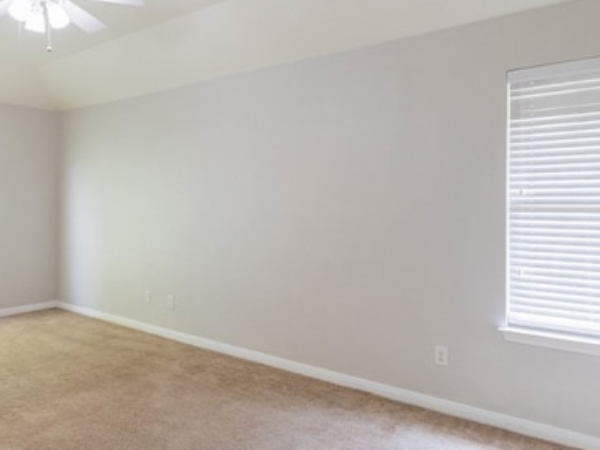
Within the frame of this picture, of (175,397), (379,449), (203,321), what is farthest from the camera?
(203,321)

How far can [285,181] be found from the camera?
390cm

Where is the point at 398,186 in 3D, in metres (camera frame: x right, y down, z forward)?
(0.64, -0.27, 3.39)

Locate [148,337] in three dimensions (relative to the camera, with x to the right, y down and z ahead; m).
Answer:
(-1.48, 1.09, 4.69)

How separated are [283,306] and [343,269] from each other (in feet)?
2.09

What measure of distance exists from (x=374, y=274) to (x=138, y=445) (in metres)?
1.84

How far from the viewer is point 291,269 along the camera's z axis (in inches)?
154

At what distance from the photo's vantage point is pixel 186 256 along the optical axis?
4.55 metres

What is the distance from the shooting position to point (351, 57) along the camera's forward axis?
355 cm

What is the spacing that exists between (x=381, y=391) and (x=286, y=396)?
2.11 ft

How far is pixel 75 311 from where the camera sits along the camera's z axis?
5.57 metres

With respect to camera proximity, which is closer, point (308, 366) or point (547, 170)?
point (547, 170)

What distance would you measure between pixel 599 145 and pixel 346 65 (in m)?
1.63

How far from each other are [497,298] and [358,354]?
1.03 metres

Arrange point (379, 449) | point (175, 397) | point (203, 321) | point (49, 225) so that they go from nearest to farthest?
point (379, 449)
point (175, 397)
point (203, 321)
point (49, 225)

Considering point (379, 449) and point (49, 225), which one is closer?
point (379, 449)

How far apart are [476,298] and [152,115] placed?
336 cm

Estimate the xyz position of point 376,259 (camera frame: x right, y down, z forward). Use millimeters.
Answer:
(507, 230, 3514)

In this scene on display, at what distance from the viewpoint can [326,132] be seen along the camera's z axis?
12.1 feet

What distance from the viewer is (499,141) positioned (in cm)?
306

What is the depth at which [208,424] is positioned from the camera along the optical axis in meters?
2.94

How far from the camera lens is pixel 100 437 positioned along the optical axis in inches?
106

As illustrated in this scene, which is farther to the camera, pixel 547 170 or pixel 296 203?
pixel 296 203
